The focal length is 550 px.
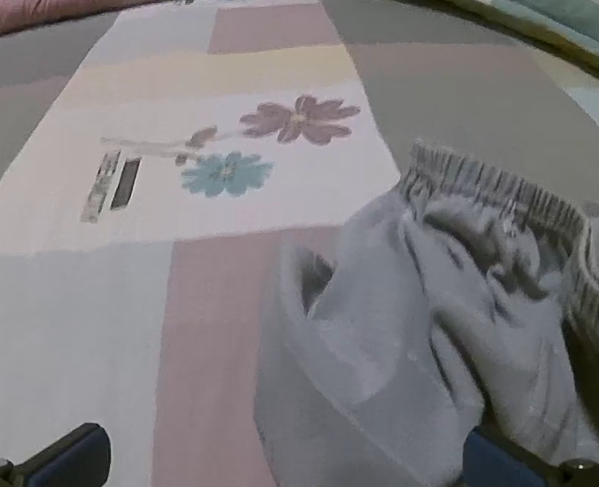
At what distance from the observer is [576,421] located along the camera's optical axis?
188mm

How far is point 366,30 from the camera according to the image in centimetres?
61.6

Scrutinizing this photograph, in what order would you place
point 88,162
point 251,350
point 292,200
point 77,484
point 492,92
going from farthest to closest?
point 492,92
point 88,162
point 292,200
point 251,350
point 77,484

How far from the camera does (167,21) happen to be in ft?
2.208

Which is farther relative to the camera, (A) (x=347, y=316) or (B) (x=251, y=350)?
(B) (x=251, y=350)

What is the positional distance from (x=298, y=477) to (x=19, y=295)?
0.667 ft

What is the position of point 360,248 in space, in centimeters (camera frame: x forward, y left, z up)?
(24.8, -2.8, -0.2)

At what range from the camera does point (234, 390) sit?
24.5cm

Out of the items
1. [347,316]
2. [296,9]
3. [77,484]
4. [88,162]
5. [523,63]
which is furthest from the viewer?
[296,9]

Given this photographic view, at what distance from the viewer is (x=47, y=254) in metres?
0.319

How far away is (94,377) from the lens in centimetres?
25.1

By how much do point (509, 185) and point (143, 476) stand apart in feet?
0.680

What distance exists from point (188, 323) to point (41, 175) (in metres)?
0.208

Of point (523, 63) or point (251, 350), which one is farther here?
point (523, 63)

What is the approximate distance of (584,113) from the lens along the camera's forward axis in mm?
464

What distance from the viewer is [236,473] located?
0.216 meters

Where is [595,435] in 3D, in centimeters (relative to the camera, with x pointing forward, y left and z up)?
(18.9, -12.2, -7.5)

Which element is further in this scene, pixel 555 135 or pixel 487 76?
pixel 487 76

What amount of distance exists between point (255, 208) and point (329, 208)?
1.83 inches

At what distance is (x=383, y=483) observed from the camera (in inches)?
7.01

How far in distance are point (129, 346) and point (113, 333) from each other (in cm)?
1.3

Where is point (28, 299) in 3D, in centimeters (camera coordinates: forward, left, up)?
(29.1, 15.9, -3.0)

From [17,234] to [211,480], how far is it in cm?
22.5
